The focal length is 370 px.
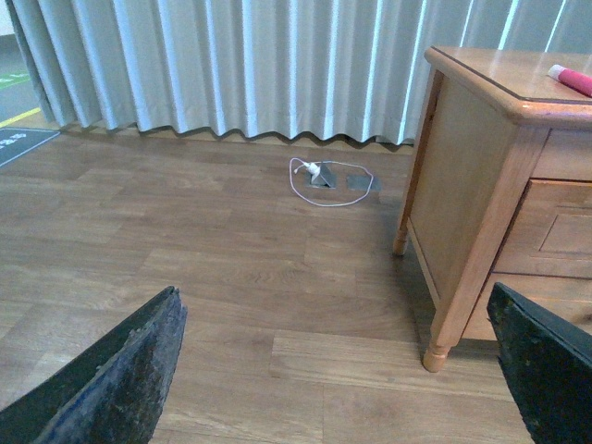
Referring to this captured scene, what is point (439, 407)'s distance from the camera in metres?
0.649

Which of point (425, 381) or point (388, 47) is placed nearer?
point (425, 381)

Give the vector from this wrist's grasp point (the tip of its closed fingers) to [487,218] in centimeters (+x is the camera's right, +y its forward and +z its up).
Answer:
(24.9, 39.2, 3.3)

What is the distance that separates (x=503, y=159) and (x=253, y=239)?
2.411 feet

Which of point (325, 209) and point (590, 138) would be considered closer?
point (590, 138)

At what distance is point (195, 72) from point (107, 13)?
1.278 ft

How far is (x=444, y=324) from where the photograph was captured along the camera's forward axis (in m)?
0.623

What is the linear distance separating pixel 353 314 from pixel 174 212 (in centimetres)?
66.9

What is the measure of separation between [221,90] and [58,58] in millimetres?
681

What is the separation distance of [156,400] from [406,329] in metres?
0.785

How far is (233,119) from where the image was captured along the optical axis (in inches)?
66.23

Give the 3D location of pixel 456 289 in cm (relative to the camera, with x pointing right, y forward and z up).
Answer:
(25.1, 57.4, -9.8)

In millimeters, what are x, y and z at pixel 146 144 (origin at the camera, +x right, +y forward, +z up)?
(-664, 1634, 367)

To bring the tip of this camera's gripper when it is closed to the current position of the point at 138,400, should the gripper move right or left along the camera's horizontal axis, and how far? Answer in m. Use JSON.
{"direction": "left", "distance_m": 0.043}

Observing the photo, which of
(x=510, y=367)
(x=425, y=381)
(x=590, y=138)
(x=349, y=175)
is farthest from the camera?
(x=349, y=175)

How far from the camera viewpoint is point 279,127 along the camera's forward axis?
5.505ft

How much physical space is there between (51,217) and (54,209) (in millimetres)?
52

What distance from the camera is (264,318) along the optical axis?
32.32 inches

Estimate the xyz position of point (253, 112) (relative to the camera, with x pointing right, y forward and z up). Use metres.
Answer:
(-0.185, 1.619, 0.504)

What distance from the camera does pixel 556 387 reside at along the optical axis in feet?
0.245

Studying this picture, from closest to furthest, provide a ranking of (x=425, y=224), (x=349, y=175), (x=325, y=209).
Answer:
1. (x=425, y=224)
2. (x=325, y=209)
3. (x=349, y=175)

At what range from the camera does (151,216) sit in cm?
114.7

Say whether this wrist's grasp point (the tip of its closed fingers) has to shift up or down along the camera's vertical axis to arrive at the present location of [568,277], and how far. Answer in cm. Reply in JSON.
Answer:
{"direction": "down", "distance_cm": 5.4}

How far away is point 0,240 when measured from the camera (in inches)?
40.22

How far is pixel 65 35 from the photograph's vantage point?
4.949ft

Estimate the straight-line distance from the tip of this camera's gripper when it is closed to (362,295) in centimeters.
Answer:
81.8

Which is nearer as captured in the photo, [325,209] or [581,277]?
[581,277]
